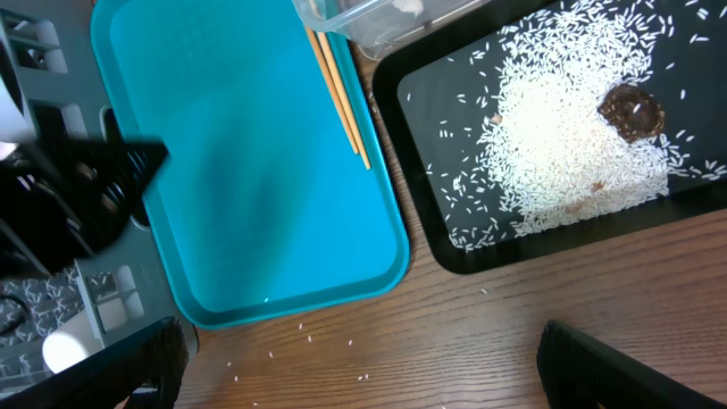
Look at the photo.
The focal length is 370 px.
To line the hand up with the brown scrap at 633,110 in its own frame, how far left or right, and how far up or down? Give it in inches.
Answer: Right by 7.4 inches / up by 0.9 inches.
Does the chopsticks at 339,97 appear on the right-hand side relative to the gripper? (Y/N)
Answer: N.
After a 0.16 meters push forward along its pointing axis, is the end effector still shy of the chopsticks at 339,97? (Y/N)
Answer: Y.
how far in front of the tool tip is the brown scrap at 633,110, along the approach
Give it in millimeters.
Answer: Approx. 188 millimeters.
